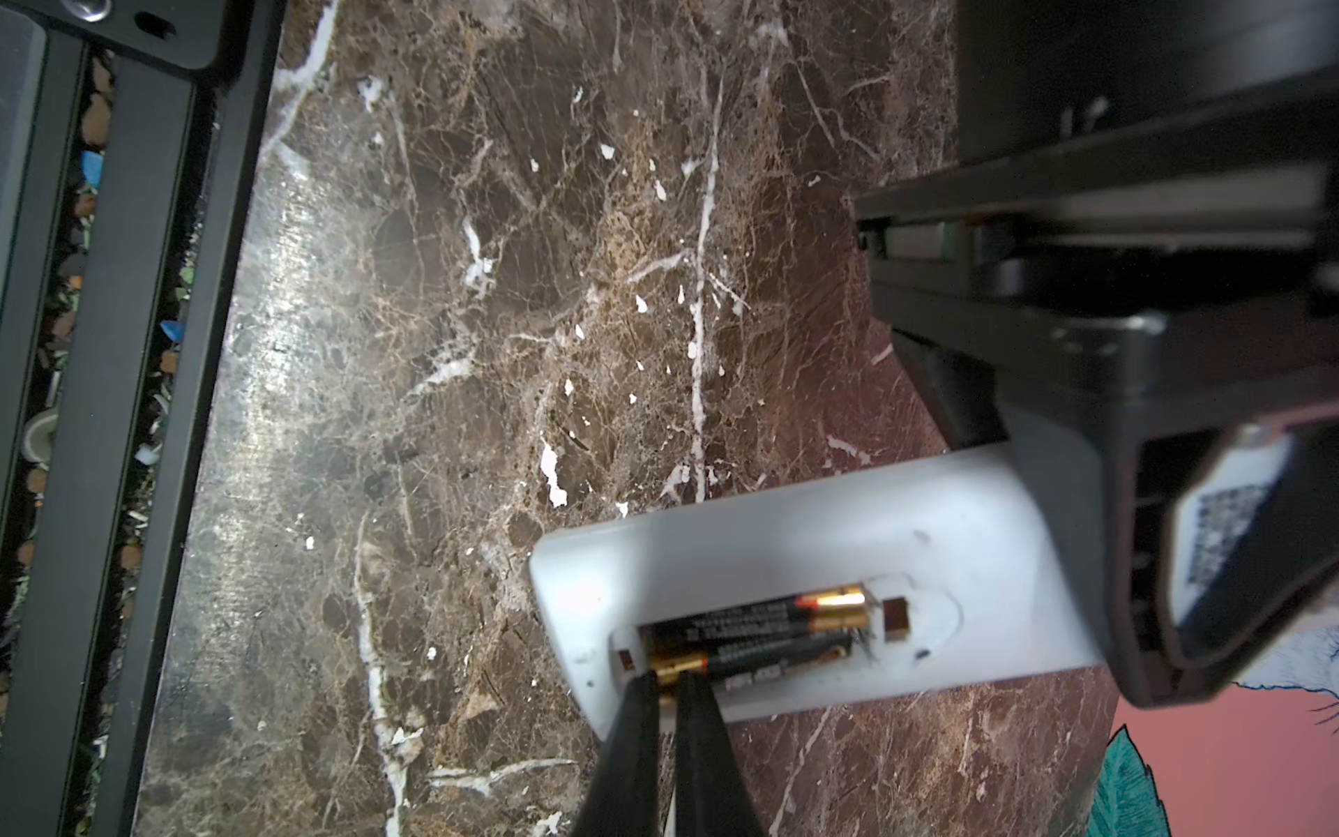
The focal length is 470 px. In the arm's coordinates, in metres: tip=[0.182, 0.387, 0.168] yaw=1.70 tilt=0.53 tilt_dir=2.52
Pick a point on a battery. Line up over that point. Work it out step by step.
Battery: at (834, 608)
Spot straight below the gripper: (544, 514)
Error right in the image ≈ 0.031 m
Error up in the image ≈ 0.018 m, after correcting for the viewing angle (in raw pixels, the point is below the landing spot)
Image right, in the arm's axes = (cos(yaw), sin(yaw)) = (cos(1.70), sin(1.70)) = (-0.129, 0.992)
Image up, in the arm's axes = (-sin(yaw), cos(yaw)) = (-0.992, -0.129)
Move = error right · image right + error up · image up = 0.031 · (-0.129, 0.992) + 0.018 · (-0.992, -0.129) = (-0.022, 0.028) m
Goal = tip + move = (0.182, 0.387) + (-0.022, 0.028) = (0.160, 0.415) m
Length of the move = √((-0.022)² + 0.028²) = 0.036 m
Lined up before moving (within 0.02 m)? 0.036 ≥ 0.02, so no
